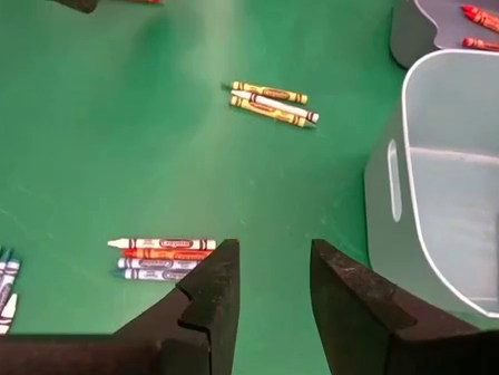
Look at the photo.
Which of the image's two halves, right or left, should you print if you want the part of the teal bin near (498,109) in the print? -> Right.
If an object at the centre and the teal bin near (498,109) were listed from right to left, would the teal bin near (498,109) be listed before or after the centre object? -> Before.
